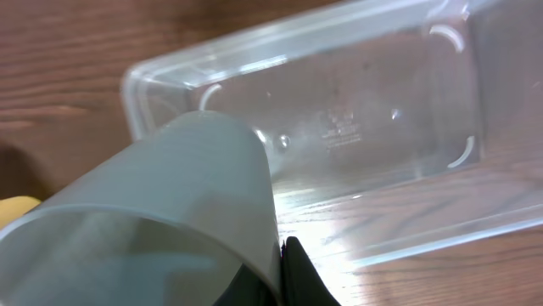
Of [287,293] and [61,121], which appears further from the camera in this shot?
[61,121]

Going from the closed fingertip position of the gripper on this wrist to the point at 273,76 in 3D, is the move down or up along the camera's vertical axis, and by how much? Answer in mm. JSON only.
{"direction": "up", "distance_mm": 110}

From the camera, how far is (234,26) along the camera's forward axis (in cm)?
26.6

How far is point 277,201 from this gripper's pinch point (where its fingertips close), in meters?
0.210

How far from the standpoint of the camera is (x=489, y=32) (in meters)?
0.270

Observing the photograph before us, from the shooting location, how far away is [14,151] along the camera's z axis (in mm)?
289

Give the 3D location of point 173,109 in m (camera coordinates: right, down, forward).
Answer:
(-0.104, -0.045, 0.281)

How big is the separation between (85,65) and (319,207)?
0.928 feet

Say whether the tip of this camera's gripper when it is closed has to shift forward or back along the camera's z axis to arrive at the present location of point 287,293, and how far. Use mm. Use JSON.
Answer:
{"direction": "back", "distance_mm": 31}

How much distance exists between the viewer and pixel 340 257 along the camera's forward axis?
12.72 inches

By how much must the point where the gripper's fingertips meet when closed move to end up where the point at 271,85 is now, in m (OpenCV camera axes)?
(-0.003, -0.102, 0.181)

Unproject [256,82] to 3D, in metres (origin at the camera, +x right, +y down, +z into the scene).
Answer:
(-0.019, -0.071, 0.276)

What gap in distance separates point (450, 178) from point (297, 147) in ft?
0.571

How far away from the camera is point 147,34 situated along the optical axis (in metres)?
0.266

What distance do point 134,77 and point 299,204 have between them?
20.2cm

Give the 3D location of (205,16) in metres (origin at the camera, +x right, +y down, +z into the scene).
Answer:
(-0.067, -0.131, 0.264)

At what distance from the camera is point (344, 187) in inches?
11.90

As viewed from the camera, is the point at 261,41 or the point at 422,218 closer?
the point at 261,41

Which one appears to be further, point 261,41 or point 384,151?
point 384,151

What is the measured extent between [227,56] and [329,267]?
26.1 centimetres

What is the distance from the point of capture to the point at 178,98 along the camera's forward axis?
0.279 meters

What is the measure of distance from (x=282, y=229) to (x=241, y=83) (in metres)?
0.166

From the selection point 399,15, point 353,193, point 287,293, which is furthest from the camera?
point 353,193

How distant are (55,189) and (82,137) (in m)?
0.070

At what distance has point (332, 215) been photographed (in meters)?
0.310

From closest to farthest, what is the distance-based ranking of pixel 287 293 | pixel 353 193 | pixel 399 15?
pixel 287 293 → pixel 399 15 → pixel 353 193

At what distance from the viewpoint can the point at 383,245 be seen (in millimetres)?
320
